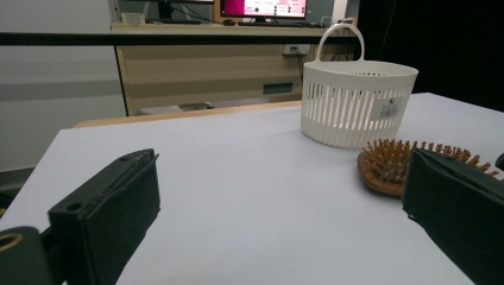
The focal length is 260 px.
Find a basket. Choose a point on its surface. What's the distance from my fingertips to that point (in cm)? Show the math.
Where the fingertips would meet: pixel (276, 157), depth ≈ 11.2 cm
Basket: pixel (356, 92), depth ≈ 31.0 cm
Forward = object depth − fingertip depth = 31.0 − 11.2 = 19.8 cm
Right of the fingertips ≈ 11.6 cm
Down from the fingertips ≈ -6.7 cm
Straight-line distance = √(forward² + right² + down²) = √(19.8² + 11.6² + (-6.7)²) = 23.9 cm
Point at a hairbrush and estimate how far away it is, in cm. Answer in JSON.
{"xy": [384, 159], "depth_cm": 26.6}
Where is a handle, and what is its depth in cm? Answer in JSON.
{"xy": [338, 26], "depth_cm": 37.5}
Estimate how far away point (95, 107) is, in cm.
128.3
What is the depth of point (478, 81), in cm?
122.7
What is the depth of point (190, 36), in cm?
106.4
